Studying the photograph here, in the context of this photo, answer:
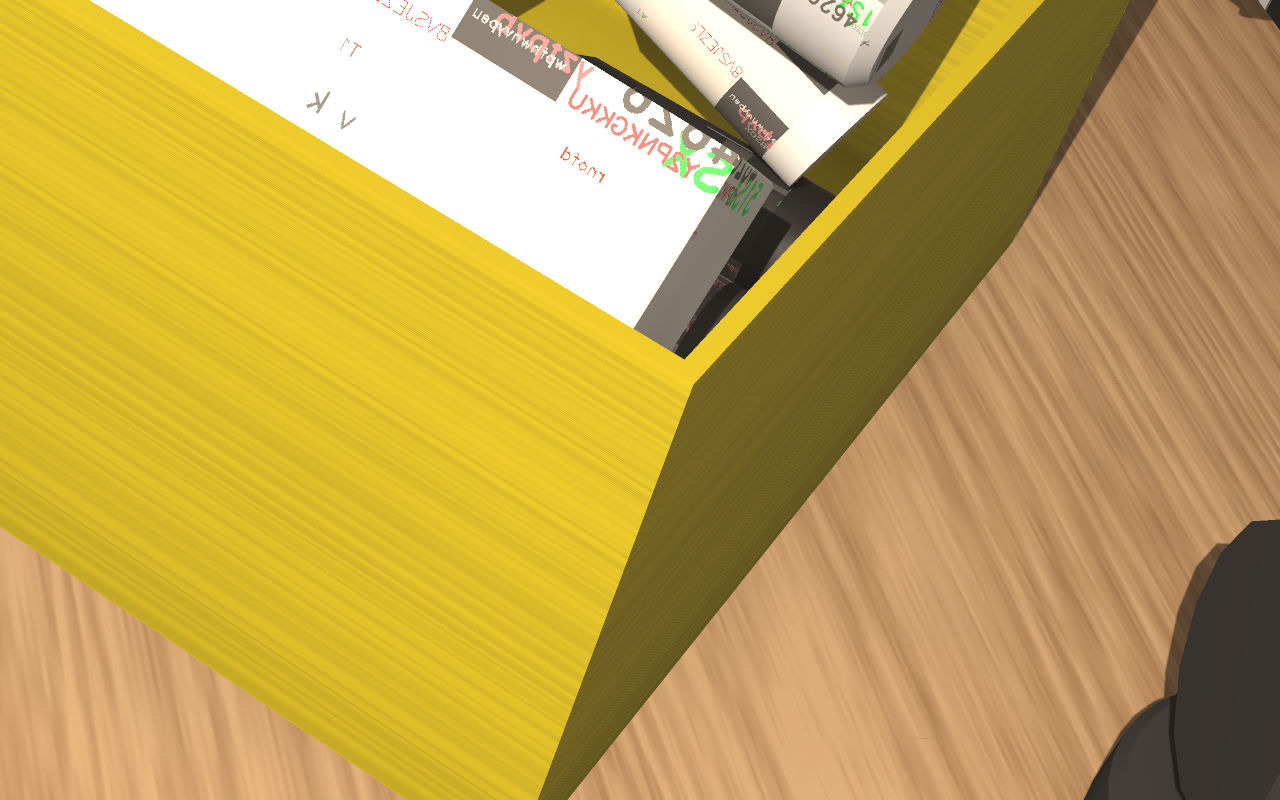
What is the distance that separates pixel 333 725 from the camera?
28.35 inches

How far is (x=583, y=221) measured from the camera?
2.264 ft

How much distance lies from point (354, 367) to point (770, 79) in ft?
0.898

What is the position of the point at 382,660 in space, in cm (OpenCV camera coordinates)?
(-7.7, 7.7, 68.8)

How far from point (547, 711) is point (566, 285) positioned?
12.7 cm

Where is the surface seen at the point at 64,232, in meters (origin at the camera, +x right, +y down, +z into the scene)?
(-0.163, -0.047, 0.654)

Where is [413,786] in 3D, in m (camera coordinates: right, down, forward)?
(-0.070, 0.120, 0.716)

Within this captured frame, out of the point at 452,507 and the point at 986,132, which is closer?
the point at 452,507

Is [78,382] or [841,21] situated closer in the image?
[78,382]

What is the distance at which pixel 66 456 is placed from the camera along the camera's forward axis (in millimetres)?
714

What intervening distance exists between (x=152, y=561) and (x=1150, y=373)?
0.433 meters

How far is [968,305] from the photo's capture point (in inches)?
37.49

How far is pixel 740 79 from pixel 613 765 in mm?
257

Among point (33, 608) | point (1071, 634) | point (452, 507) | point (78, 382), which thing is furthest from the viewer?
point (1071, 634)

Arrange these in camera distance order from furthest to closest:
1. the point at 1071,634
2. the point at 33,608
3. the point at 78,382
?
the point at 1071,634 → the point at 33,608 → the point at 78,382

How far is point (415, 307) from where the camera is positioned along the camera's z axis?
0.596 m

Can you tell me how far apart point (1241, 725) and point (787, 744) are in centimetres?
15.7

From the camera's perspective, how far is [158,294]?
64.7cm

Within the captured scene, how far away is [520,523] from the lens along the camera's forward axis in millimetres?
621

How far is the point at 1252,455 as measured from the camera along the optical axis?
93.1 cm

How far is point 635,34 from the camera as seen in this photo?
1.019 m
